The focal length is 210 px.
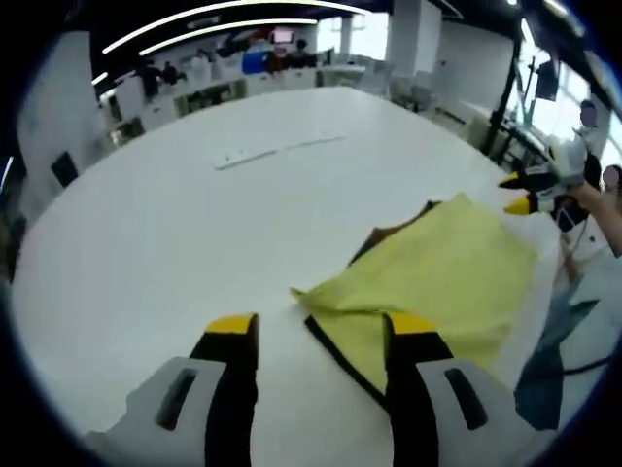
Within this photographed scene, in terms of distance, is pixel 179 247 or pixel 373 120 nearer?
pixel 179 247

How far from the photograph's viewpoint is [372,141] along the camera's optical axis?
17.74 inches

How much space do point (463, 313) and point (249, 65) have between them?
2.52 meters

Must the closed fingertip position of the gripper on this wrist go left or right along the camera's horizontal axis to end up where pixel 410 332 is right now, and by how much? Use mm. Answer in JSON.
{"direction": "right", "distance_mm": 46}

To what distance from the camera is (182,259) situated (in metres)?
0.22

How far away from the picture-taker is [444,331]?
17.2 centimetres

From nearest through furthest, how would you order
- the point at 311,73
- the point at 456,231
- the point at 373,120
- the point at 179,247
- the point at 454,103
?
the point at 179,247 → the point at 456,231 → the point at 373,120 → the point at 311,73 → the point at 454,103

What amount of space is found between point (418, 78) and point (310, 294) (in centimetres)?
373.0

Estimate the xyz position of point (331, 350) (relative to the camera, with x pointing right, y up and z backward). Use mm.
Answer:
(12, -113, -166)

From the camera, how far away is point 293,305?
196mm

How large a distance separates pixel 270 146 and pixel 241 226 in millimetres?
230

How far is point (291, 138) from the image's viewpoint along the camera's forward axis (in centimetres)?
44.4

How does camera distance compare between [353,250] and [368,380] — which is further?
[353,250]

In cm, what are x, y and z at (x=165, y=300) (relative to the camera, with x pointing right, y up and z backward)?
(-18.2, -8.5, -18.3)

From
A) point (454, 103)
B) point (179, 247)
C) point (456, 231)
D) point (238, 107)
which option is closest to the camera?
point (179, 247)

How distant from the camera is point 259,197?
30.4 cm

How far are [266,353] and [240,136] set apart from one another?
0.48 metres

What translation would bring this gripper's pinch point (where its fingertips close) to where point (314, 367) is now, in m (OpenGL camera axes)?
(-0.002, -0.074, -0.031)

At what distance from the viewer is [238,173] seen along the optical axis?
34.7cm

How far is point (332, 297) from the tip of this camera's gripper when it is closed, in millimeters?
63

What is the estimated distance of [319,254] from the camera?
0.782 ft

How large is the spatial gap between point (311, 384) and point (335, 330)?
58mm

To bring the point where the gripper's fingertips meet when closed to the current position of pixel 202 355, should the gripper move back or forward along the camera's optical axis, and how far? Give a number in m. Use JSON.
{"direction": "back", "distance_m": 0.062}

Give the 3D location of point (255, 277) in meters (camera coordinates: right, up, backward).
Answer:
(-0.070, -0.055, -0.215)

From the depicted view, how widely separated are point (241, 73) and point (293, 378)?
2.48 metres

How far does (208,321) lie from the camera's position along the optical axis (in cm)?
17.6

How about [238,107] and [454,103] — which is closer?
[238,107]
